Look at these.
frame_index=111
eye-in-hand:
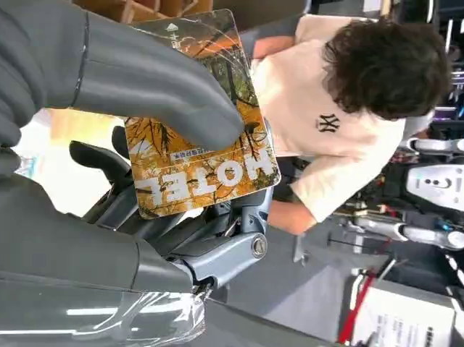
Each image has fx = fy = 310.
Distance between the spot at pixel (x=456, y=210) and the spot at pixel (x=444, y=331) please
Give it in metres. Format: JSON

{"value_m": 6.14}

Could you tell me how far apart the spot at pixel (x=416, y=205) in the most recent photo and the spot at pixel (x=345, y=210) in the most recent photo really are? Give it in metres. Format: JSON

{"value_m": 0.49}

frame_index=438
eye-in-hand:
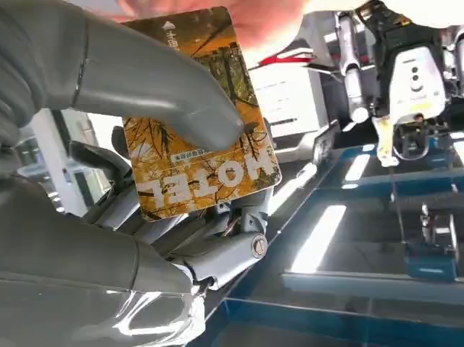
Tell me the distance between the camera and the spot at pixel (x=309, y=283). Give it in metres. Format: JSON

{"value_m": 2.41}

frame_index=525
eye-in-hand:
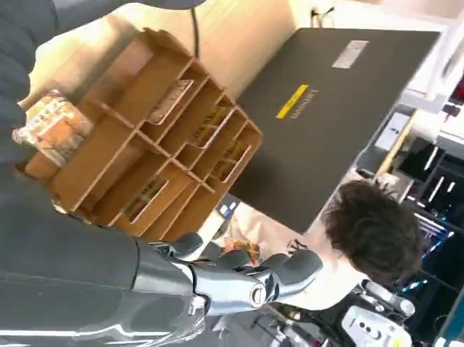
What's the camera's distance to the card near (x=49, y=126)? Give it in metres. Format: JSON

{"value_m": 0.31}

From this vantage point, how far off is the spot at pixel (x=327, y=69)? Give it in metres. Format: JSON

{"value_m": 0.49}

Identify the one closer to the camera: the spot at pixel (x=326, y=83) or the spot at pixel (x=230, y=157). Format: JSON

{"value": "spot at pixel (x=230, y=157)"}

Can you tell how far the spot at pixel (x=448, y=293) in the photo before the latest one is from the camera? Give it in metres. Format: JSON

{"value_m": 1.92}

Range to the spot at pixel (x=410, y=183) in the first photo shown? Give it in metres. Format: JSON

{"value_m": 1.83}

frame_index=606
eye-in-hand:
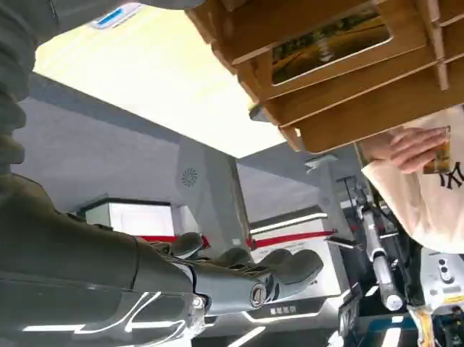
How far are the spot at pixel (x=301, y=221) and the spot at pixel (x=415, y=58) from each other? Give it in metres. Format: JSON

{"value_m": 7.04}

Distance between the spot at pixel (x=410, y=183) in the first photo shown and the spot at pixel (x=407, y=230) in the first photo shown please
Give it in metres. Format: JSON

{"value_m": 0.28}

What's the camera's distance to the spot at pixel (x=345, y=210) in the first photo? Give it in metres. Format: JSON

{"value_m": 2.24}

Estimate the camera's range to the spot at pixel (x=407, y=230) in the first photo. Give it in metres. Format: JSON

{"value_m": 1.83}

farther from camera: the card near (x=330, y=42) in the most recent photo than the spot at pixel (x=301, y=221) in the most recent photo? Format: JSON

{"value": false}

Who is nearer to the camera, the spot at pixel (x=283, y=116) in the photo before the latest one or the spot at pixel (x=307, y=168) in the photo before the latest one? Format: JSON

{"value": "spot at pixel (x=307, y=168) in the photo before the latest one"}

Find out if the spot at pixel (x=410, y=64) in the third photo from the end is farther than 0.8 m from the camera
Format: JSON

{"value": true}

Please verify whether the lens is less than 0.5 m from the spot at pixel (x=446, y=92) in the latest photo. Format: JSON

{"value": true}

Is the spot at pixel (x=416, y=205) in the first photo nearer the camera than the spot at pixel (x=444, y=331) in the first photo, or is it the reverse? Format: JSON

{"value": "spot at pixel (x=416, y=205) in the first photo"}

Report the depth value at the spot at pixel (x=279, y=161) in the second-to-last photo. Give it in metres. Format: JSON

{"value_m": 0.43}

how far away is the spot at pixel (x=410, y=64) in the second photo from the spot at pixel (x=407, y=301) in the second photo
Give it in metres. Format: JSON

{"value_m": 1.53}

